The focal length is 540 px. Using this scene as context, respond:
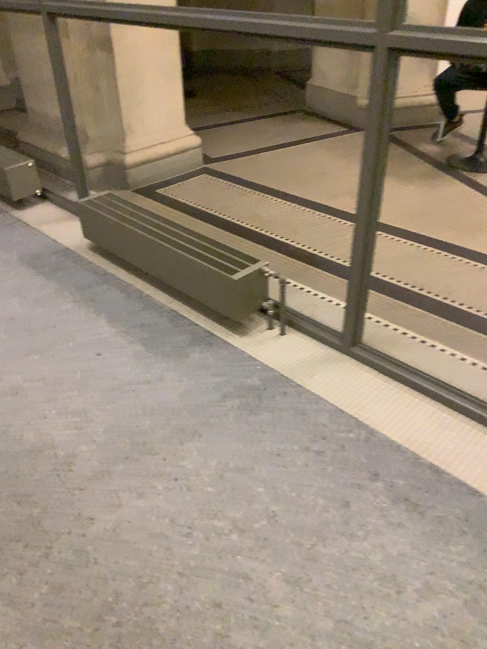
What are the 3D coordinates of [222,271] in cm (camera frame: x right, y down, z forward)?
(-9, -22, 222)

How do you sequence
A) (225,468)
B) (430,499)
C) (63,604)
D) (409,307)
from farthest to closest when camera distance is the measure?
(409,307)
(225,468)
(430,499)
(63,604)

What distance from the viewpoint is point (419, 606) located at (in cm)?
135

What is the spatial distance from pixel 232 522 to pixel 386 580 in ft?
1.44

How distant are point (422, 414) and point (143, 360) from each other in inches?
42.5

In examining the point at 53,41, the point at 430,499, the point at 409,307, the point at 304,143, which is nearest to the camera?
the point at 430,499

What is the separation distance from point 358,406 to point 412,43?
1166 mm

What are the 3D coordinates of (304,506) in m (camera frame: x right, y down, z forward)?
(0.18, 0.54, 1.60)

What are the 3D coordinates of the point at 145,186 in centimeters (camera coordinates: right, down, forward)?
(-68, -96, 379)

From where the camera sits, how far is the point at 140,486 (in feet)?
5.48

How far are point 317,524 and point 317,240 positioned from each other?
1.87 metres

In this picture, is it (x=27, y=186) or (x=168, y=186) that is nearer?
(x=27, y=186)

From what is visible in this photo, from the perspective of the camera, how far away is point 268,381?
6.78ft

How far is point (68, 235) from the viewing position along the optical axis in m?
3.17

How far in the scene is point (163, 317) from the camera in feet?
8.00

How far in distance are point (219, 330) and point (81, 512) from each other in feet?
3.24

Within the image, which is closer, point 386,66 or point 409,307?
point 386,66

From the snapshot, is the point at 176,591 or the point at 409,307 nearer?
the point at 176,591

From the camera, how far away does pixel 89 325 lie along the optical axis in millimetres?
2400

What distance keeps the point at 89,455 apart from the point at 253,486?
55cm

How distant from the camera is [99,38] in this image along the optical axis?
3.51m

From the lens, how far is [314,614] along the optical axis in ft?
4.40

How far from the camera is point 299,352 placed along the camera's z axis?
7.26 feet
